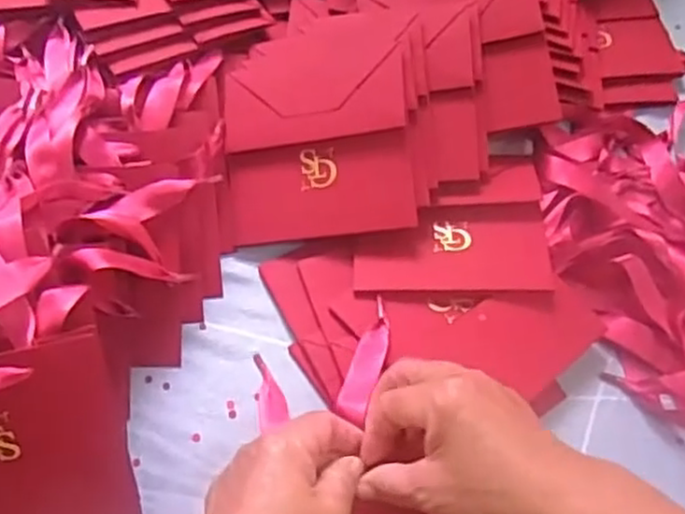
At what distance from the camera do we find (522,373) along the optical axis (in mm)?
485

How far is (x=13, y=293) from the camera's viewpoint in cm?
40.6

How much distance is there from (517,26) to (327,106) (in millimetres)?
168

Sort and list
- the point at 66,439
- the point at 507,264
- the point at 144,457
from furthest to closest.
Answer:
1. the point at 507,264
2. the point at 144,457
3. the point at 66,439

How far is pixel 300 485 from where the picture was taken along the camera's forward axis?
354 mm

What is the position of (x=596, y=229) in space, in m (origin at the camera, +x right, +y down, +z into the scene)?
(0.193, -0.021, 0.544)

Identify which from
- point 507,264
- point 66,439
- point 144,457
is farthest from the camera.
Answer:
point 507,264

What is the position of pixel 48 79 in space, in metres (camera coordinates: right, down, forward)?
(-0.223, -0.134, 0.536)

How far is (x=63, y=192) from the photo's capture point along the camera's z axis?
1.520 ft

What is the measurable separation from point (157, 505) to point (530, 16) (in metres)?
0.458

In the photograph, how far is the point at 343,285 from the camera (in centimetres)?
51.2

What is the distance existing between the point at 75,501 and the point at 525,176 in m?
0.394

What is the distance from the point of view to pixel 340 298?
19.96 inches

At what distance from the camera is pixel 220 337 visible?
0.509m

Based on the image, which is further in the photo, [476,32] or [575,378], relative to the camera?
[476,32]

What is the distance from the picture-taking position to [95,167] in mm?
497

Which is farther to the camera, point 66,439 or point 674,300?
point 674,300

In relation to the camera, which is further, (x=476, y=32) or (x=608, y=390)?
(x=476, y=32)

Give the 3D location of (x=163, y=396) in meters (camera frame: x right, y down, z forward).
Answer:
(-0.123, 0.096, 0.484)

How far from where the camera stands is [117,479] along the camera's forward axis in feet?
1.419

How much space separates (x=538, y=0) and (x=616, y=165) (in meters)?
0.148

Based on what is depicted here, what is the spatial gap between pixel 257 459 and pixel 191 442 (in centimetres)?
12.4

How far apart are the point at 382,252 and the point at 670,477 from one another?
24.6 cm
